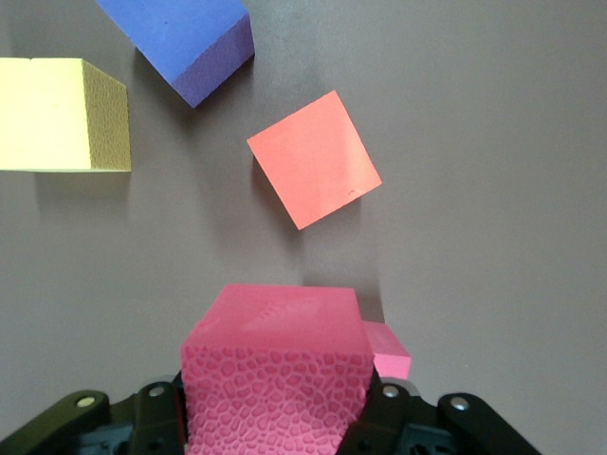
Q1. If we want the orange block seen at (313,156) and the yellow block seen at (64,109) less likely to touch, which way should the yellow block seen at (64,109) be nudged sideways in the picture, right or left?
Options: right | left
A1. left

Q2. If objects in the photo were listed from top to bottom, which of the blue block seen at (196,42) or the orange block seen at (313,156) would come later?
Options: the orange block | the blue block
A2. the orange block

Q3. Which way should the gripper drift, right or left, to steer clear of the blue block seen at (196,42)?
Options: right | left
A3. right

Q4. If you edit the photo so the blue block seen at (196,42) and the orange block seen at (313,156) trade places, would the blue block seen at (196,42) then be on the left or right of the orange block seen at (313,156)?
Options: right | left
A4. right

